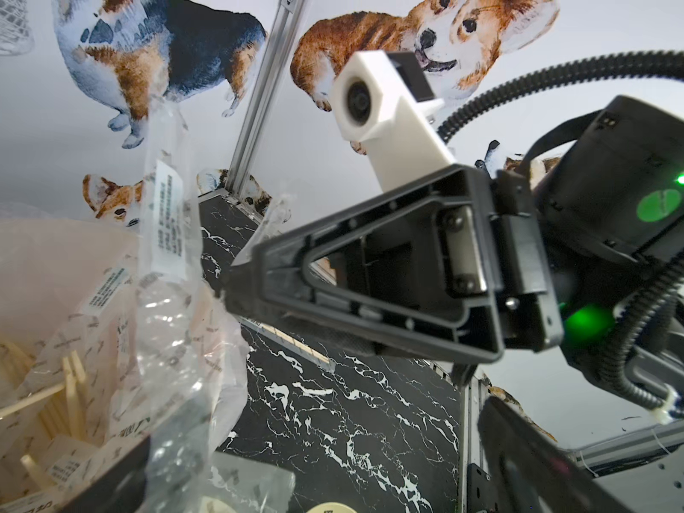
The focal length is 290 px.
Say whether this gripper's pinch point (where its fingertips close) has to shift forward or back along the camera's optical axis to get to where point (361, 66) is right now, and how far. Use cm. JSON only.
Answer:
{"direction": "forward", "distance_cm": 3.2}

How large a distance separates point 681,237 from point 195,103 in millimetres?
580

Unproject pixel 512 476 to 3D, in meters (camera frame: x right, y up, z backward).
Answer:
(0.049, -0.059, -0.084)

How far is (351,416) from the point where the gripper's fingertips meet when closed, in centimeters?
43.9

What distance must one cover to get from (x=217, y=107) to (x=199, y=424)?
1.862 ft

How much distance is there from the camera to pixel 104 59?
1.093 feet

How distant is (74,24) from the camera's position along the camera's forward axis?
0.292 metres

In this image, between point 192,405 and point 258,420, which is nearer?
point 192,405

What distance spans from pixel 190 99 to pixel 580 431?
3.353 ft

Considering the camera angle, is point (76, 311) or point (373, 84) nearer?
point (373, 84)

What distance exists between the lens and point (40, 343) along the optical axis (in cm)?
20.8

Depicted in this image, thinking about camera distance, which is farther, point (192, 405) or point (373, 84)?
point (373, 84)

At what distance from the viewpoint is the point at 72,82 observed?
32.2 cm

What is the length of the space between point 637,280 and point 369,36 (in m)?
0.524

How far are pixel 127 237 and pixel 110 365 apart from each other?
0.089 meters

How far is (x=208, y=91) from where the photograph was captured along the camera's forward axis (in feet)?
1.598

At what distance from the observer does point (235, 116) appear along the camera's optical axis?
23.02 inches

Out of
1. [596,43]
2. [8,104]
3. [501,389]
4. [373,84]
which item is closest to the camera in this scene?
[373,84]

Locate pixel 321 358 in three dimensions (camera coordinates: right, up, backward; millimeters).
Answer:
(-38, -172, -524)

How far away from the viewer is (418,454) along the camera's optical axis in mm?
505

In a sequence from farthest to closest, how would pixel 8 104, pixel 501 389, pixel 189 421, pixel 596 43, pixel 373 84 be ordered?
pixel 501 389
pixel 596 43
pixel 8 104
pixel 373 84
pixel 189 421

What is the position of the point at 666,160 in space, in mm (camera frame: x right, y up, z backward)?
(119, 33, -103)

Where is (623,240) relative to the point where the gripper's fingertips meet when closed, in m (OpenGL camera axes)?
(0.116, 0.055, -0.021)

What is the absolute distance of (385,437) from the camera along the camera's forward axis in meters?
0.493

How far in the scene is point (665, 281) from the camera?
113 mm

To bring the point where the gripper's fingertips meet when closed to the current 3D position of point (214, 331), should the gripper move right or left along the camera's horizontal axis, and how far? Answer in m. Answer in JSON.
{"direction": "left", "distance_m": 0.089}
